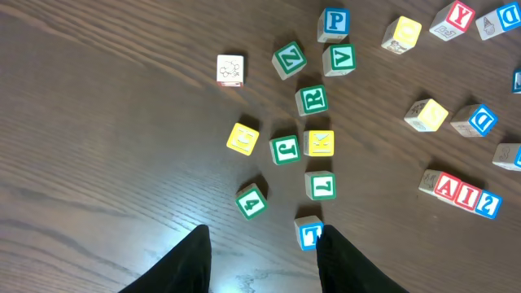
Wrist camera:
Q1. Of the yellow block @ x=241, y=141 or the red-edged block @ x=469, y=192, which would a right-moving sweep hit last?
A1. the red-edged block

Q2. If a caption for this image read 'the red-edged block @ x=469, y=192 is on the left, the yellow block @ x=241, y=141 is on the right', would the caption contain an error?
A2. yes

